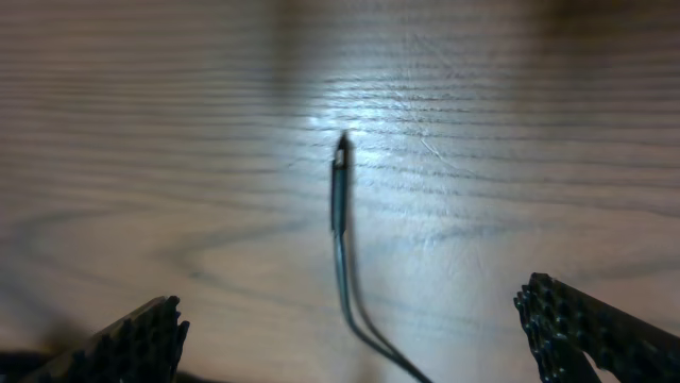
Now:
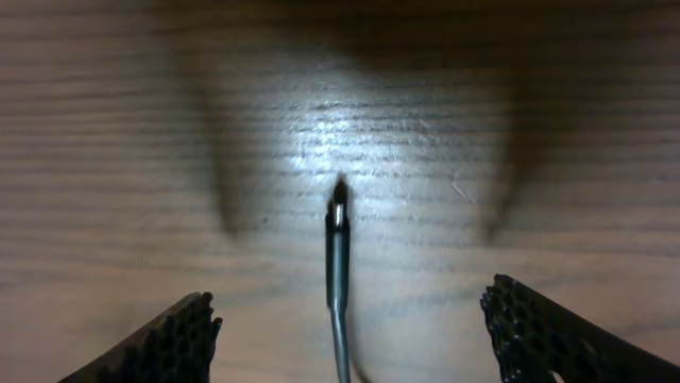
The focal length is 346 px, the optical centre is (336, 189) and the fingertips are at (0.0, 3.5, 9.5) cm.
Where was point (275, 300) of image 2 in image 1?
[284, 233]
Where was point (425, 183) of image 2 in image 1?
[402, 139]
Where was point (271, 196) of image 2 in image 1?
[293, 146]
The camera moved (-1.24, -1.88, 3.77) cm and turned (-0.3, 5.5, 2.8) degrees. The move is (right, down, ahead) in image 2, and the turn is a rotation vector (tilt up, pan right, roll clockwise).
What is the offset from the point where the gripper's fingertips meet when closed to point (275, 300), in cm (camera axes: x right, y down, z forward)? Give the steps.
In image 1: (284, 233)
Lens distortion: small
Without the rotation = (284, 233) rotated by (0.3, -5.5, -2.8) degrees = (252, 235)
Parallax in y = 235 − 300 = -65 px
Pixels from centre = 235 − 189 = 46 px
Depth = (focal length × move down − pixels from centre × move ahead) / parallax = (346 × (-1.88) − 46 × 3.77) / (-65) = (-650.48 − 173.42) / (-65) = -823.9 / (-65) = 12.7 cm
Right of the camera = (x − centre x) × depth / focal length = (275 − 336) × 12.7 / 346 = -2.2 cm
Down from the camera = (y − centre y) × depth / focal length = (300 − 189) × 12.7 / 346 = 4.1 cm
From the fingertips = (right, down, depth) − fingertips = (-2.2, 4.1, 12.7) − (0.0, 3.5, 9.5) = (-2.2, 0.6, 3.2) cm
Between the fingers? no
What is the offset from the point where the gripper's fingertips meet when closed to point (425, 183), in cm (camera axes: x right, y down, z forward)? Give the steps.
In image 1: (402, 139)
Lens distortion: small
Without the rotation = (402, 139) rotated by (0.3, -5.5, -2.8) degrees = (366, 135)
Parallax in x = 366 − 425 = -59 px
Pixels from centre = 366 − 336 = 30 px
Depth = (focal length × move right − pixels from centre × move ahead) / parallax = (346 × (-1.24) − 30 × 3.77) / (-59) = (-429.04 − 113.1) / (-59) = -542.14 / (-59) = 9.2 cm
Right of the camera = (x − centre x) × depth / focal length = (425 − 336) × 9.2 / 346 = 2.4 cm
Down from the camera = (y − centre y) × depth / focal length = (183 − 189) × 9.2 / 346 = -0.2 cm
From the fingertips = (right, down, depth) − fingertips = (2.4, -0.2, 9.2) − (0.0, 3.5, 9.5) = (2.4, -3.7, -0.3) cm
Between the fingers? no
